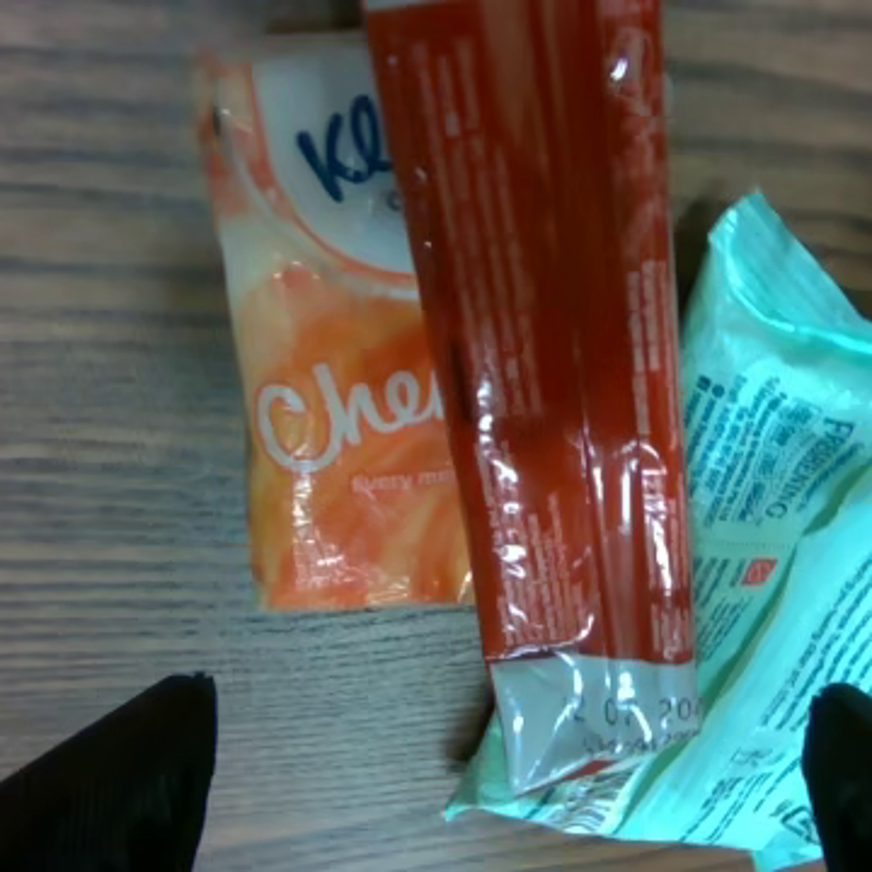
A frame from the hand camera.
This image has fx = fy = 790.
From the camera, how far is the printed spaghetti packet at <519, 81>, in mm? 75
To point directly at the printed spaghetti packet at <519, 81>, which way does the arm need to shift in the wrist camera view, upward or downward? up
